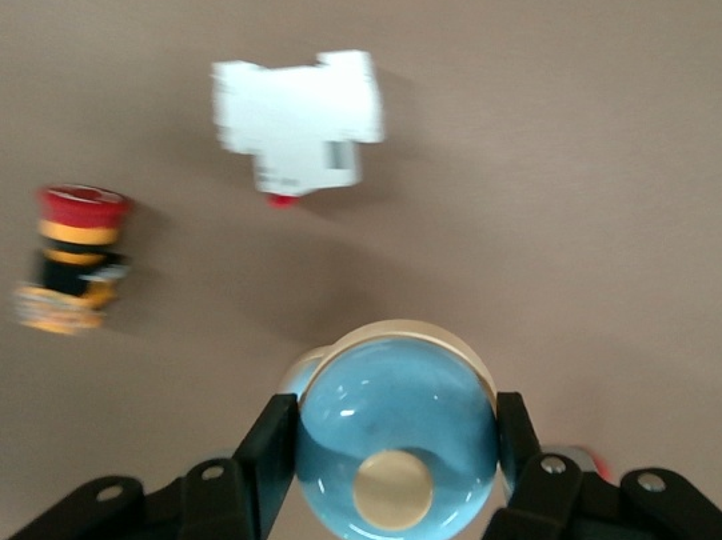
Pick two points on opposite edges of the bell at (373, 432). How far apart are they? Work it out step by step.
Actual size ≈ 5.4 cm
Opposite edges: (297, 434), (496, 431)
Size in the image = √((496 - 297)² + (434 - 431)²) = 199 px
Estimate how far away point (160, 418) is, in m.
0.312
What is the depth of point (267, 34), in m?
0.284
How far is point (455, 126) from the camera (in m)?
0.292
